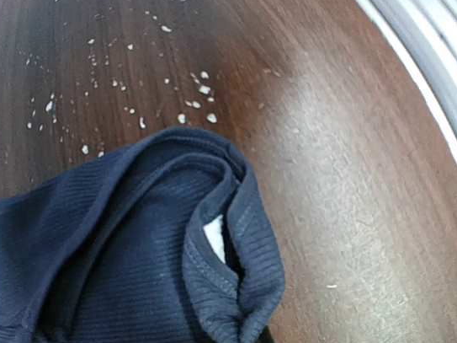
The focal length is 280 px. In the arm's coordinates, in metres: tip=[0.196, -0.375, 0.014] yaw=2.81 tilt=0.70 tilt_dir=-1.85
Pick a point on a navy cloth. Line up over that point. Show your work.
Navy cloth: pixel (92, 271)
Where the gripper would land: (241, 322)
Gap right in the image ≈ -0.056 m
Gap up in the image ≈ 0.017 m
Image right, in the arm's axes = (cos(yaw), sin(yaw)) = (cos(2.81), sin(2.81)) = (-0.946, 0.326)
Image up, in the arm's axes = (-sin(yaw), cos(yaw)) = (-0.326, -0.946)
Move = gap right · image right + gap up · image up = -0.056 · (-0.946, 0.326) + 0.017 · (-0.326, -0.946) = (0.047, -0.034) m
Target = tip + move = (0.196, -0.375) + (0.047, -0.034) = (0.243, -0.409) m
Length of the move = √(0.047² + (-0.034)²) = 0.058 m
Lined up before the move (within 0.02 m)? 0.058 ≥ 0.02, so no
